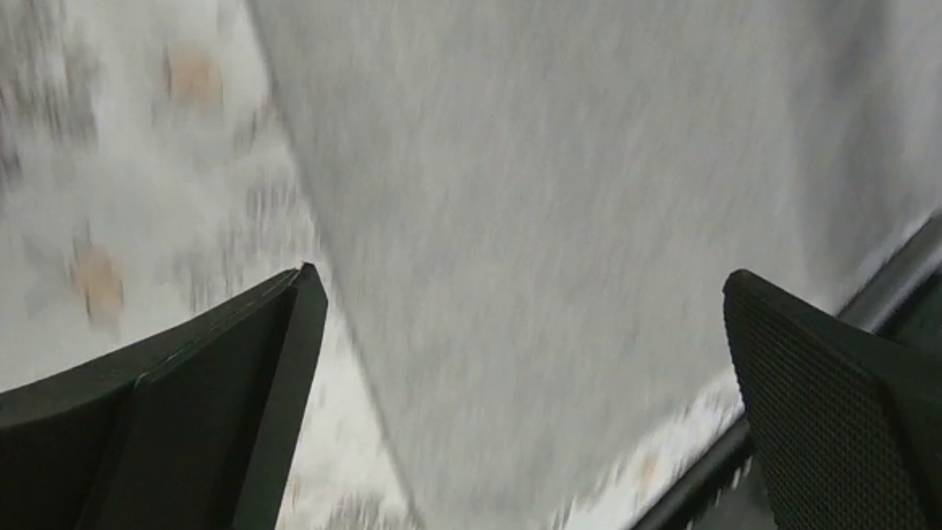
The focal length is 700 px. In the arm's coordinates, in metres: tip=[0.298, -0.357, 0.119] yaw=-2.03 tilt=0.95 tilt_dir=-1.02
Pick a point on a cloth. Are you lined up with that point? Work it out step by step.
Cloth: pixel (632, 8)
Spot straight below the gripper: (342, 220)
Gap right in the picture ≈ 0.124 m
Gap up in the picture ≈ 0.079 m
Picture right, in the arm's axes = (cos(yaw), sin(yaw)) = (cos(-2.03), sin(-2.03)) = (-0.443, -0.896)
Picture up, in the arm's axes = (-sin(yaw), cos(yaw)) = (0.896, -0.443)
Move = gap right * picture right + gap up * picture up = 0.124 * (-0.443, -0.896) + 0.079 * (0.896, -0.443) = (0.016, -0.146) m
Target = tip + move = (0.298, -0.357) + (0.016, -0.146) = (0.314, -0.503) m
Distance to move = sqrt(0.016^2 + (-0.146)^2) = 0.147 m
Lined up (within 0.02 m)? 0.147 >= 0.02, so no
